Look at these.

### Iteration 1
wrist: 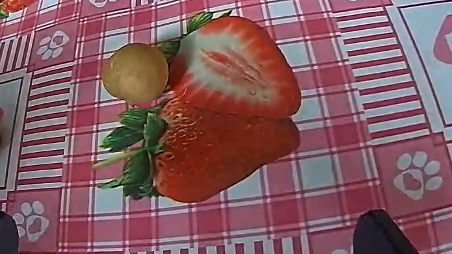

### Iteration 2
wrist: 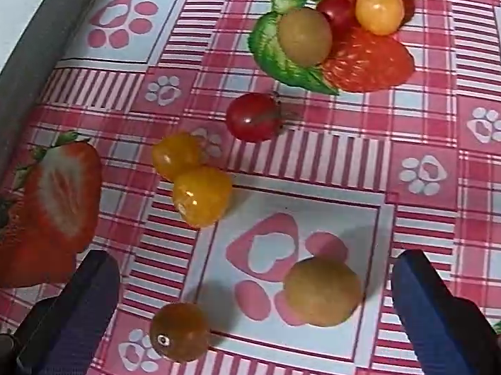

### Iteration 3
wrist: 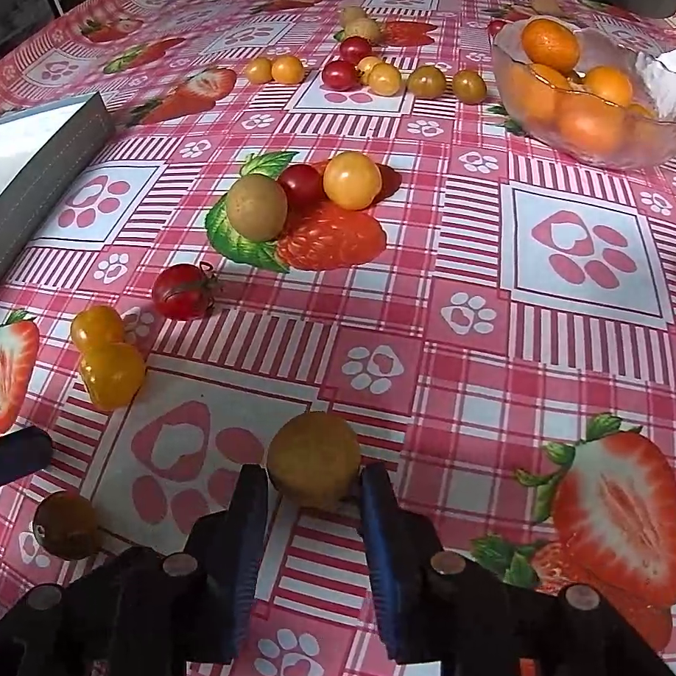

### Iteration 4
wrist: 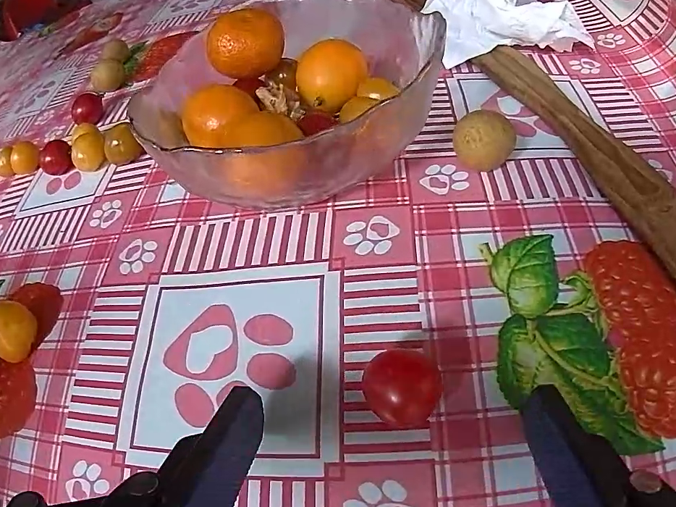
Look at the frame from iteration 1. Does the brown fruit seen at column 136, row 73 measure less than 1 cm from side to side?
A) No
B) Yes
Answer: A
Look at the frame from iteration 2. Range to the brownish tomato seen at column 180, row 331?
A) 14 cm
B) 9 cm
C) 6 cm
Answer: A
